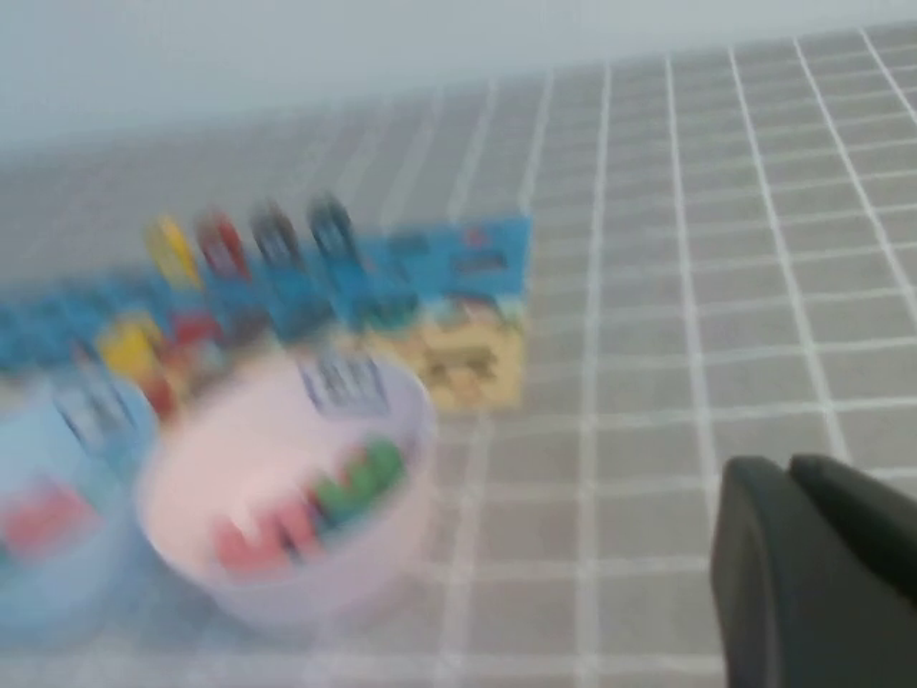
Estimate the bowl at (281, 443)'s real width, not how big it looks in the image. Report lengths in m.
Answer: around 0.116 m
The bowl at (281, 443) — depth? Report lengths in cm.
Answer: around 39.7 cm
